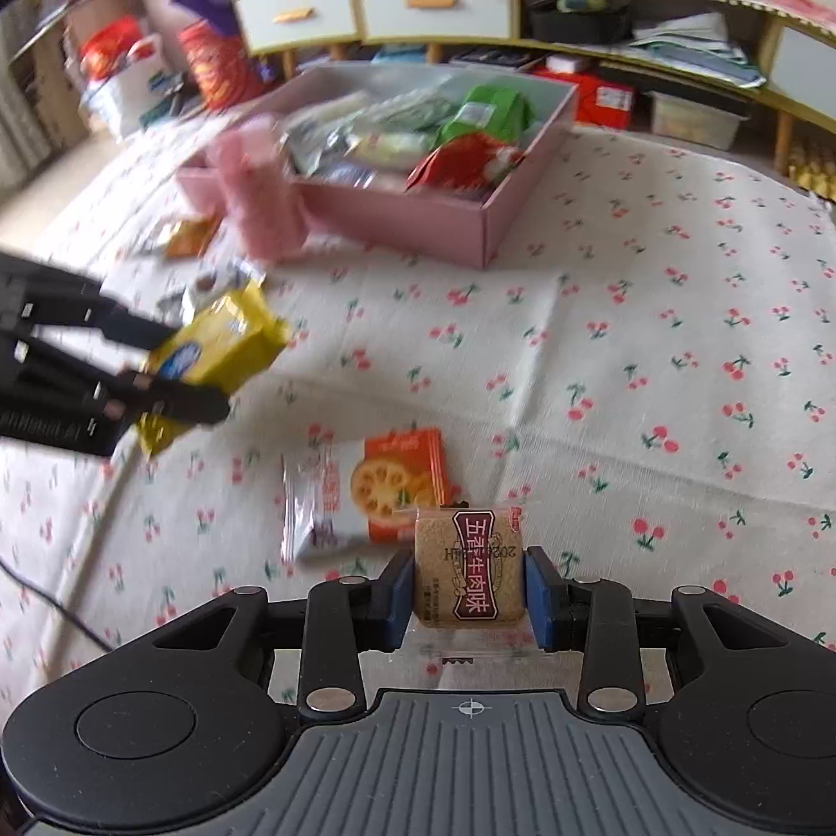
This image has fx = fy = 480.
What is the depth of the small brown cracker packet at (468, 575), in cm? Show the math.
Actual size: about 3.3 cm
Edges: (467, 509), (469, 627)
Apparent size = sqrt((469 - 467)^2 + (627 - 509)^2) = 118 px
Depth = focal length * actual size / apparent size = 480 * 3.3 / 118 = 13.4 cm
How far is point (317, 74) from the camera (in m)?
0.33
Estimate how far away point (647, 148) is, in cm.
31.3
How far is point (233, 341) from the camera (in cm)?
18.4
